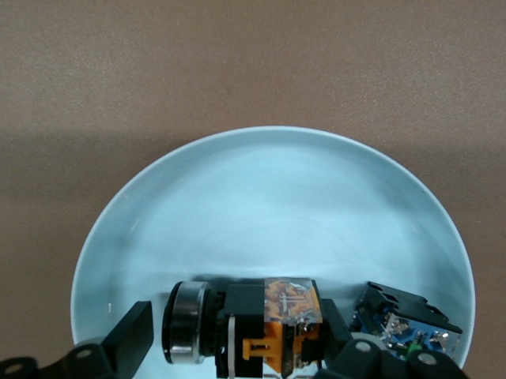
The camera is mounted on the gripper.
A speaker who always confuses left and right asks for 'the right one' of the orange switch seen at (268, 326) and the blue-bodied switch seen at (405, 323) in this picture. Which do they actually want, the orange switch seen at (268, 326) or the blue-bodied switch seen at (405, 323)? -> the orange switch
From the camera's view, the space between the blue-bodied switch seen at (405, 323) and the orange switch seen at (268, 326) lies on which side of the orange switch seen at (268, 326), right or left? -> right
